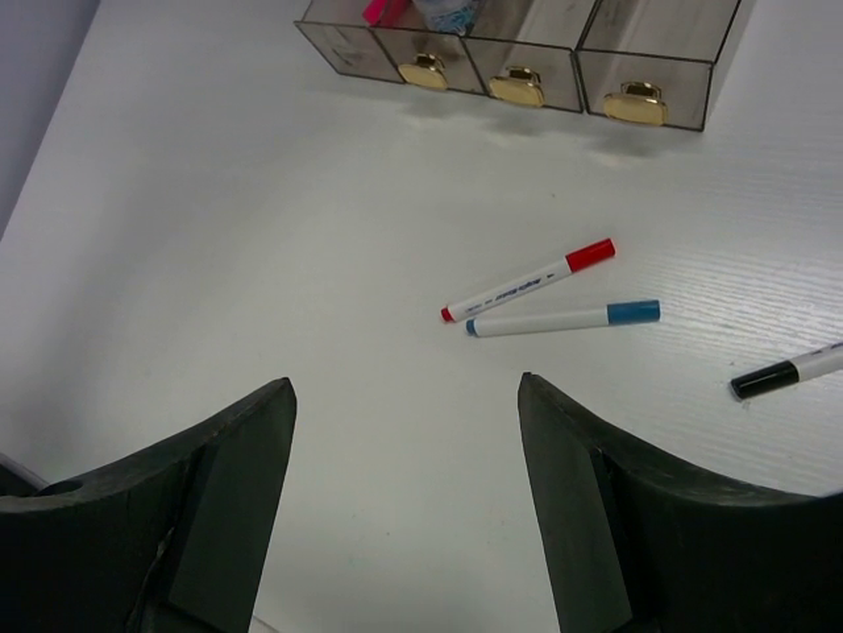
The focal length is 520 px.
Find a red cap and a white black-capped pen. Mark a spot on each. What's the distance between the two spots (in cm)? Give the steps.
Red cap: pixel (584, 257), depth ~ 33.6 cm
White black-capped pen: pixel (823, 361), depth ~ 27.2 cm
Gap in the image plane ~ 12.4 cm
Depth gap = 33.6 - 27.2 = 6.4 cm
Total distance = sqrt(gap in the image plane**2 + depth gap**2) = sqrt(12.4**2 + 6.4**2) = 14.0 cm
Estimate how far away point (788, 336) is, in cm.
28.5
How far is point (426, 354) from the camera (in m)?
0.370
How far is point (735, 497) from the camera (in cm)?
6.2
